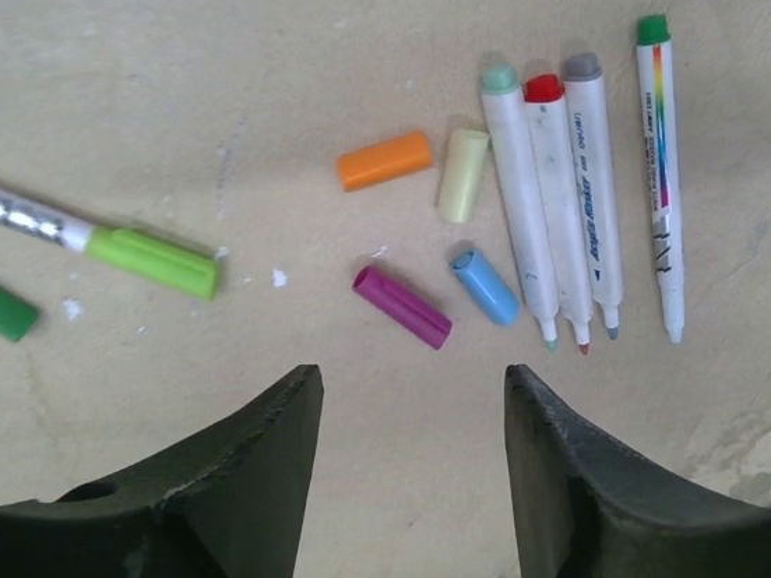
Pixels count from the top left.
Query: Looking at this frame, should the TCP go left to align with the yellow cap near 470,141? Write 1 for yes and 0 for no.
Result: 0
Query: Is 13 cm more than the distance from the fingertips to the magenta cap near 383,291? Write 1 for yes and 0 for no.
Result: 1
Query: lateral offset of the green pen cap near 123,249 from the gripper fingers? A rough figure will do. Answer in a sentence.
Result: The lateral shift required before the jaws line up with the green pen cap near 123,249 is 10 cm to the left.
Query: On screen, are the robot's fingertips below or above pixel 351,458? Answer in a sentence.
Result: In the image, the robot's fingertips are above pixel 351,458.
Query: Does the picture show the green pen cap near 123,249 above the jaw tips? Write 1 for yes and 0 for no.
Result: 1.
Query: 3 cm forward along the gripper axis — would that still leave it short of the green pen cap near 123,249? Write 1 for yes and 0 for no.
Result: 1
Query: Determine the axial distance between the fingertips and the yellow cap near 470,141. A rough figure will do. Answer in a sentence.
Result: Moving straight along its axis, the tool tip reaches the level of the yellow cap near 470,141 after 8 cm.
